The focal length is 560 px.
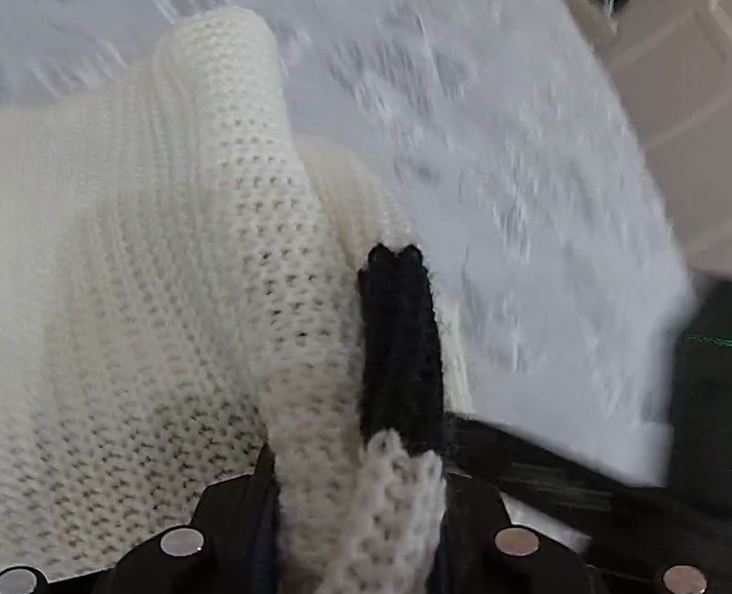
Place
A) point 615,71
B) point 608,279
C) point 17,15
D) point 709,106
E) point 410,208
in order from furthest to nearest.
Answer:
1. point 615,71
2. point 709,106
3. point 608,279
4. point 410,208
5. point 17,15

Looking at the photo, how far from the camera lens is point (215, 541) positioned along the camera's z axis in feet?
0.266

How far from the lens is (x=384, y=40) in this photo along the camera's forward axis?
0.547 meters

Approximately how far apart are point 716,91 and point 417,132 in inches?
64.09

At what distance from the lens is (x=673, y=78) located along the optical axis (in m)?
1.691

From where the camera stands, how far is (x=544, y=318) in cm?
51.8

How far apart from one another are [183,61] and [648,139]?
196.7cm

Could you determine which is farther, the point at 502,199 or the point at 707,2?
the point at 707,2

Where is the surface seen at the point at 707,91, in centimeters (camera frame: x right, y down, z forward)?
(117.1, -69.5, 156.9)

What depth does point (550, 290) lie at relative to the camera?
552 mm

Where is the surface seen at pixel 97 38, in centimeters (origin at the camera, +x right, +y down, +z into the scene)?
(-17.4, -16.9, 30.9)

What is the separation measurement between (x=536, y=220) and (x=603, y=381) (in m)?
0.188

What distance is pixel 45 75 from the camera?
0.274m

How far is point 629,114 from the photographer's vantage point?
183.4 cm

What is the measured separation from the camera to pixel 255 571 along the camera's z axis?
7.7 cm

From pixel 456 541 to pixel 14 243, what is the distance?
0.198 metres

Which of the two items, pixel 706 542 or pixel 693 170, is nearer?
pixel 706 542

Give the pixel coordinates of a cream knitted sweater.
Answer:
[133, 281]
